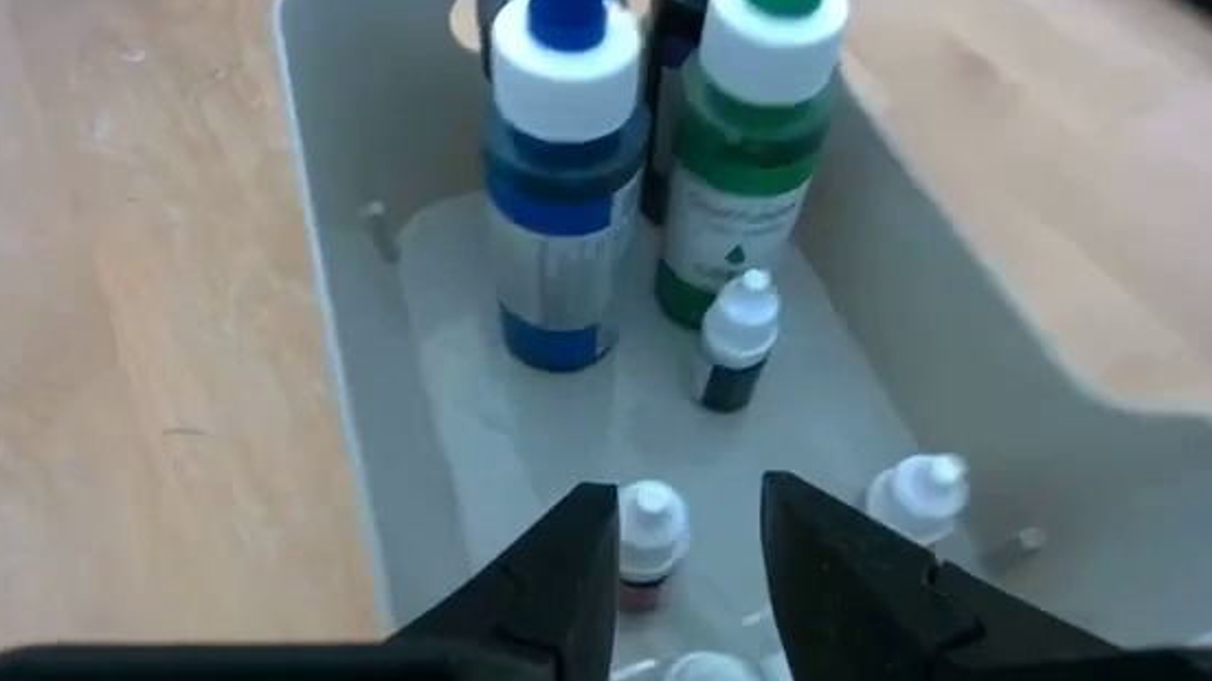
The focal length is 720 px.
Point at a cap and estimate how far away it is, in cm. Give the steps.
Position in the image: (778, 18)
Endpoints: (701, 41), (842, 41)
Size in the image = 842 - 701 = 141 px
Physical size ~ 2.8 cm
Depth = focal length * physical size / size in the image = 720 * 2.8 / 141 = 14.3 cm
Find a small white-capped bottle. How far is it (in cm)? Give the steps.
Position in the image: (918, 493)
Endpoints: (868, 499), (967, 499)
Size in the image = 967 - 868 = 99 px
Physical size ~ 2.1 cm
Depth = focal length * physical size / size in the image = 720 * 2.1 / 99 = 15.3 cm
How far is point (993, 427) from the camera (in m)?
0.167
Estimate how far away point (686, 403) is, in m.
0.202
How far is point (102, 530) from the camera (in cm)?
17.7
